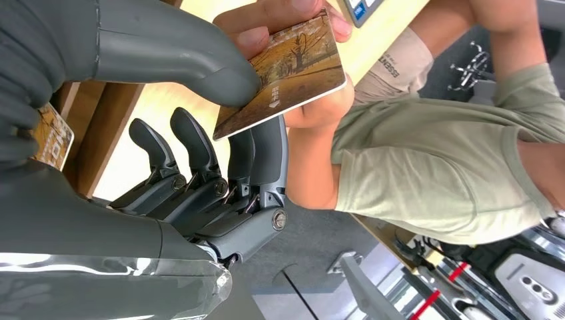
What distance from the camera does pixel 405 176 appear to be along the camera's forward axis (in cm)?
48.7

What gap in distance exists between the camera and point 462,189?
1.570 ft

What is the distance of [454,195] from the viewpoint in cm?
48.0

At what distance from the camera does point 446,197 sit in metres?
0.482

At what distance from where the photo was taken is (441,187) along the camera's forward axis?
0.483m

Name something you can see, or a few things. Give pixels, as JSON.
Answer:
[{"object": "card", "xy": [286, 67]}]

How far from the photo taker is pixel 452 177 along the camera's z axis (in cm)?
48.4

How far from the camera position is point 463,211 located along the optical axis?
48.2cm

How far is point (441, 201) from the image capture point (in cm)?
48.3
